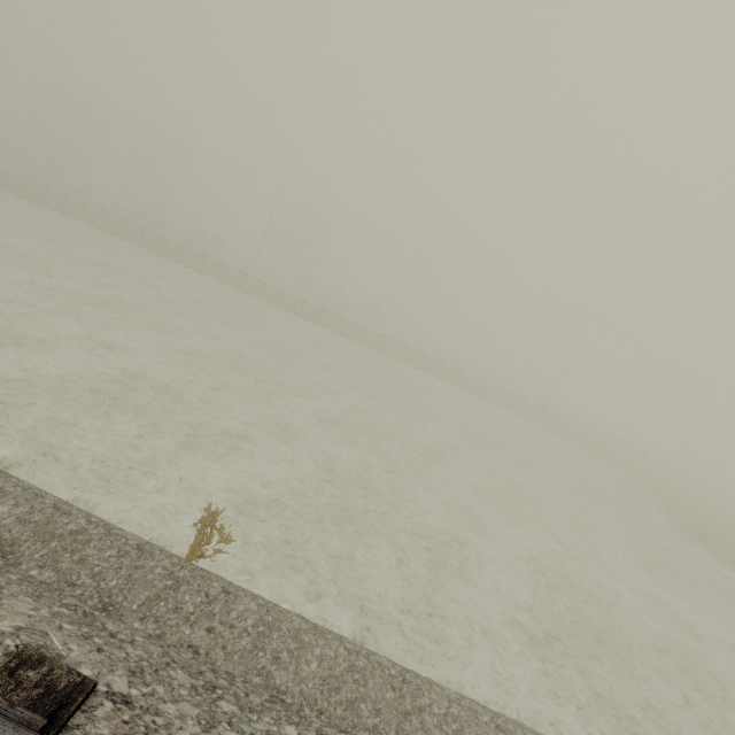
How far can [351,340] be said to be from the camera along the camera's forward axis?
2992cm

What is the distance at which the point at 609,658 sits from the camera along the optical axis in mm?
6820

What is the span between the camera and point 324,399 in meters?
14.4

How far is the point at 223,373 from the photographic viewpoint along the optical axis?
12664mm

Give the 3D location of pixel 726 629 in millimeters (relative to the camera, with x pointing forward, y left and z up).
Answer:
(9500, -9277, -6784)

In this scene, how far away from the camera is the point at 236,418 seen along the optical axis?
9.94 m

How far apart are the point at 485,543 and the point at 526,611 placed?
1883 millimetres

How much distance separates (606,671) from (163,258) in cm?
3406

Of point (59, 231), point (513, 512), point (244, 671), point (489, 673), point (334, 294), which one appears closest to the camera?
point (244, 671)

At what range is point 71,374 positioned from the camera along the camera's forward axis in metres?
8.56

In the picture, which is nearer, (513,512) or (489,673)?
(489,673)

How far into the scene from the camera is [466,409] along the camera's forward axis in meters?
24.2

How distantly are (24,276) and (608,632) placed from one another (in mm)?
20579

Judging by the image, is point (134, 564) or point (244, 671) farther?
point (134, 564)

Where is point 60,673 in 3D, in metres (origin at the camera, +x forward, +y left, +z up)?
(2.44, 2.04, -2.03)

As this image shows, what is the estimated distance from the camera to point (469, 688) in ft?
16.8

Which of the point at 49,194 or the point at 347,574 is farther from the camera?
the point at 49,194

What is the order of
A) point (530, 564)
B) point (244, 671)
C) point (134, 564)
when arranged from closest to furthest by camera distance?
point (244, 671), point (134, 564), point (530, 564)
